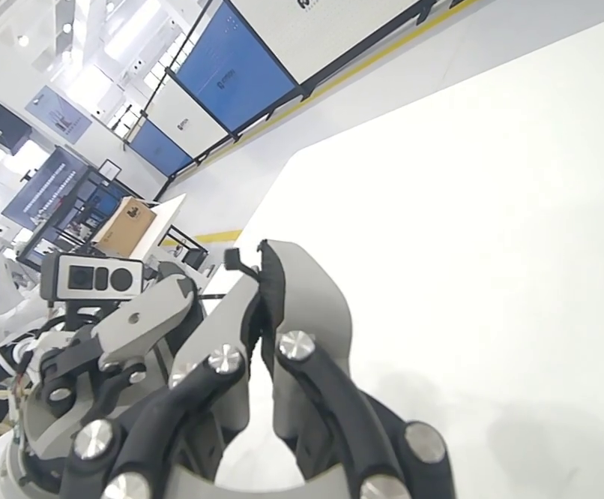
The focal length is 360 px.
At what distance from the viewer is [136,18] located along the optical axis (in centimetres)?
464.8

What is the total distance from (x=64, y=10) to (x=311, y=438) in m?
6.317

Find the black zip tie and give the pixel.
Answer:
[235, 263]

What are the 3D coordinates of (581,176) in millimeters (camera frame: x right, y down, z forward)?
(209, -53, 282)

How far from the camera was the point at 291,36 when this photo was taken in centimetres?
264.8

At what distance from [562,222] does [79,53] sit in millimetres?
6029

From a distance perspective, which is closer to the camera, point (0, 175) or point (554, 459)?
point (554, 459)

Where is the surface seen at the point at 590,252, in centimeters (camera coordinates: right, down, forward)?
(18.9, 0.4, 24.4)

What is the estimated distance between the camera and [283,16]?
2551 millimetres

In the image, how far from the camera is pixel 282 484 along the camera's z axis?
27.6 cm

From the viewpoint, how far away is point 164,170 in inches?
193.11

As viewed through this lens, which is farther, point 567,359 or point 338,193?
point 338,193

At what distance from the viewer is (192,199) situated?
11.991 feet

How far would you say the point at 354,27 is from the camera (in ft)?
7.950

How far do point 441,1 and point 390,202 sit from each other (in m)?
2.371

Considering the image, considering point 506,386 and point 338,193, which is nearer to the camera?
point 506,386

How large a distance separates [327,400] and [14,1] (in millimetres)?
6245

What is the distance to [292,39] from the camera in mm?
2656
